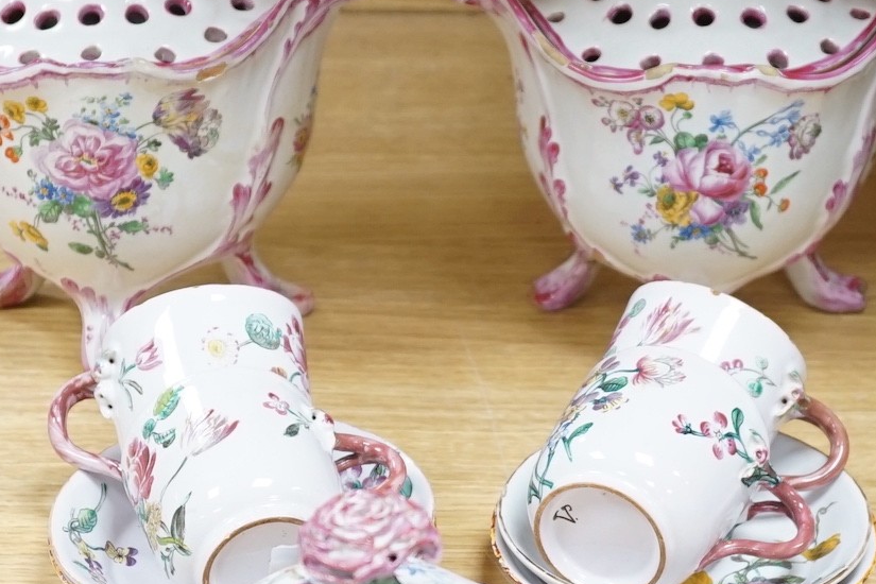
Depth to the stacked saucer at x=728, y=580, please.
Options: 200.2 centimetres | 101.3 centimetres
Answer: 101.3 centimetres
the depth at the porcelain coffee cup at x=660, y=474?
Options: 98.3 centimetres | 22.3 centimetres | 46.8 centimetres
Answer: 98.3 centimetres
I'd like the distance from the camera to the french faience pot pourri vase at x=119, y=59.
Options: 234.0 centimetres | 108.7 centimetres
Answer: 108.7 centimetres
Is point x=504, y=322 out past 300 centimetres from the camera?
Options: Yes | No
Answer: No
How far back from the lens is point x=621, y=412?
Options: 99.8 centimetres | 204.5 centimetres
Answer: 99.8 centimetres
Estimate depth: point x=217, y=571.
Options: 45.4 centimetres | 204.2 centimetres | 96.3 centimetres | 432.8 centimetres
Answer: 96.3 centimetres
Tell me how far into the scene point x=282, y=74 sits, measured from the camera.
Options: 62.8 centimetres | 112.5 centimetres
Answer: 112.5 centimetres
